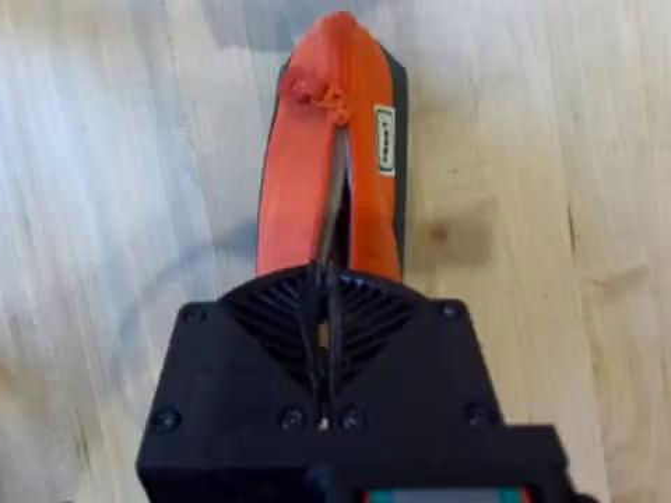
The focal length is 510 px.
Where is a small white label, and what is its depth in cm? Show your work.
Pixel: (383, 111)
Endpoints: (385, 106), (385, 175)
Span in pixels = 175 - 106 = 69 px
Physical span ≈ 3.8 cm
Distance from the camera = focal length × physical span / span in pixels = 510 × 3.8 / 69 = 28.1 cm
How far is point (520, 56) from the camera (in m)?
0.32
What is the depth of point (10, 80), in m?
0.32
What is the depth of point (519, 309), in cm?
33.4
